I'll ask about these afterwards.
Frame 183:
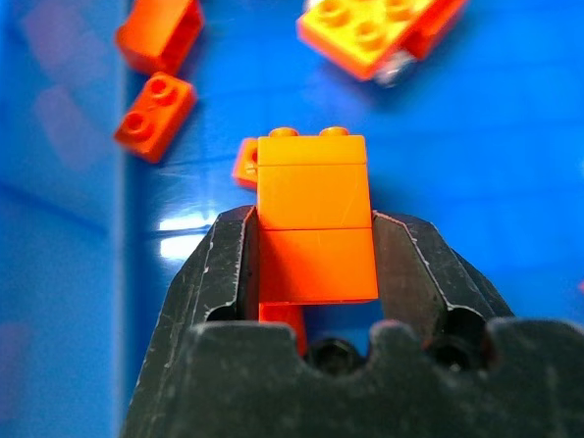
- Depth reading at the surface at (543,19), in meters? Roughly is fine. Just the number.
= 0.16
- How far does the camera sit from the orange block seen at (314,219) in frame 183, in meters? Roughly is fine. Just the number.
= 0.11
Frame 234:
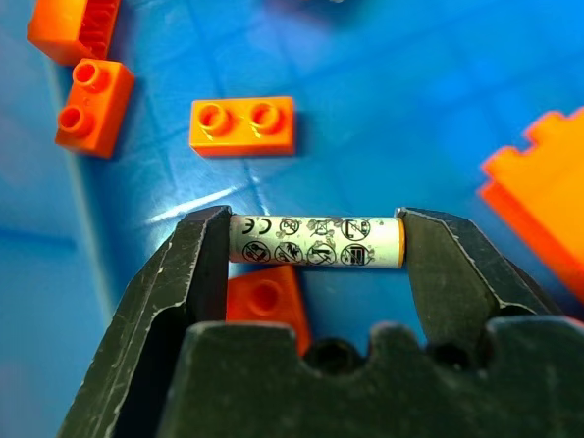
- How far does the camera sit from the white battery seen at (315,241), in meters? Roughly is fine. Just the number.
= 0.11
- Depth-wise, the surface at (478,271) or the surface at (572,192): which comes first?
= surface at (478,271)
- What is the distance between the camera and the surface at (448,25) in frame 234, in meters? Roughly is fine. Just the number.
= 0.13
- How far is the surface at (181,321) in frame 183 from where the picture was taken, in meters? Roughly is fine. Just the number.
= 0.06
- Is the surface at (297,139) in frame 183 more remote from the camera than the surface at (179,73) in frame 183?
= no
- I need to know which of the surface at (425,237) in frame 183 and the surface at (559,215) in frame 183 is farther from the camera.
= surface at (559,215) in frame 183
